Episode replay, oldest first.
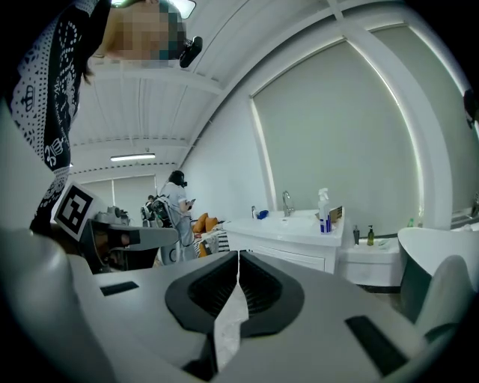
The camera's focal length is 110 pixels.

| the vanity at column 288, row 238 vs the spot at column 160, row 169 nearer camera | the vanity at column 288, row 238 |
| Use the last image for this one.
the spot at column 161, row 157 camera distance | 11.0 feet |
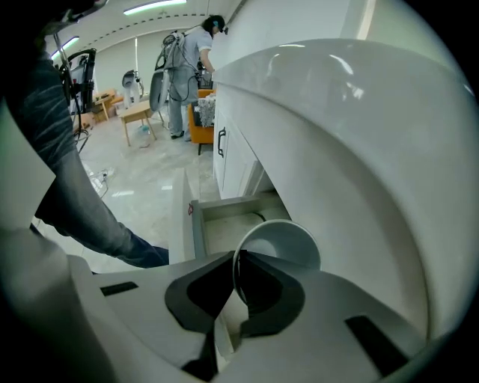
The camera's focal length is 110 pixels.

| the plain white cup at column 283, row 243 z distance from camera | 0.4 feet |
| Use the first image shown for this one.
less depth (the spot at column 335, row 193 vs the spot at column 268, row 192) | the spot at column 335, row 193 |
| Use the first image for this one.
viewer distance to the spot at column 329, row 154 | 2.8 feet |
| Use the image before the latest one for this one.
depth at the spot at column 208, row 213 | 8.5 feet |
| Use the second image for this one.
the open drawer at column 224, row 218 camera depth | 0.8 feet |
